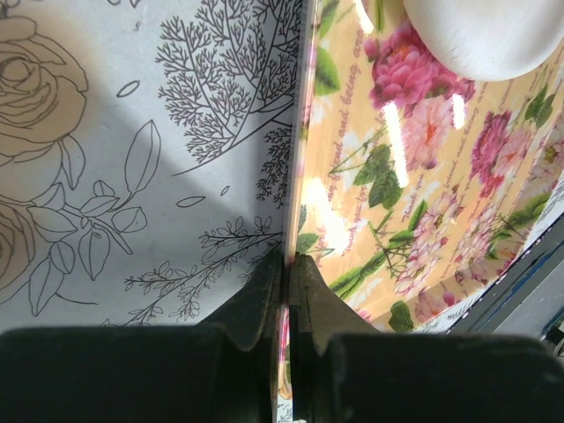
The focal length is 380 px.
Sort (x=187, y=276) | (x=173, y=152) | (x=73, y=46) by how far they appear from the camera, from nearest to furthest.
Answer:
1. (x=73, y=46)
2. (x=173, y=152)
3. (x=187, y=276)

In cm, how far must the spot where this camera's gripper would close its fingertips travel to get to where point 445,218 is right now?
10.6

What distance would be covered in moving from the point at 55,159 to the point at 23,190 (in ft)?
0.034

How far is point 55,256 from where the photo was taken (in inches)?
4.00

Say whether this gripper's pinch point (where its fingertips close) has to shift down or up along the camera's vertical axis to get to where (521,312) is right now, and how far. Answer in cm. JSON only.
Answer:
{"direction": "down", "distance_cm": 10.7}

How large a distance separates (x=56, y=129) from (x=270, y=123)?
0.057 m

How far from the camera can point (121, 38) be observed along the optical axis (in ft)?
0.275

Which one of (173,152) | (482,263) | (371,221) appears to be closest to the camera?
(173,152)

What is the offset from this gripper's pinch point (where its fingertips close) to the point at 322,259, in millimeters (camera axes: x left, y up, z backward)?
(-15, 0, -13)

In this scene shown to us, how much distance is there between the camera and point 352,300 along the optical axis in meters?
0.197

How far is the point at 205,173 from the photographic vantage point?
0.372 feet

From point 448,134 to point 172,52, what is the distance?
0.410 feet

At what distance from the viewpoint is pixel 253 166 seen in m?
0.121

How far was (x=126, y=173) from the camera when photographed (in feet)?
0.329

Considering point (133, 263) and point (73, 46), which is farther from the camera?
point (133, 263)

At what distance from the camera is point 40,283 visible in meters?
0.103

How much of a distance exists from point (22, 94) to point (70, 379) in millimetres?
72

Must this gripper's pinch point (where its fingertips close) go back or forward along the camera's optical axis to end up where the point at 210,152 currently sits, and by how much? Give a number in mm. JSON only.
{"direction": "back", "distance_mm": 39}

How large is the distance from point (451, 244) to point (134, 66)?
20.8 centimetres

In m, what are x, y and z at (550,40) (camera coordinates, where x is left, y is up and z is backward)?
(-0.100, 0.064, -0.136)

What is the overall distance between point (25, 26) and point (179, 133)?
3.9 centimetres

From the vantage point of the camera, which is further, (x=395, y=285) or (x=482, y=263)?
(x=482, y=263)

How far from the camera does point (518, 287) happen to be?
391 mm

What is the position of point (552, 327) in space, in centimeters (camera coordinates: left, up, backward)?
(-51.5, -22.1, -69.5)

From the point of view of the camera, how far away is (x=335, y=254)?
0.165 meters

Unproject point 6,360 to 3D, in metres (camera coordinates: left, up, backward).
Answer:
(0.023, -0.013, -0.032)

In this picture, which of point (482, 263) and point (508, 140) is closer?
point (508, 140)
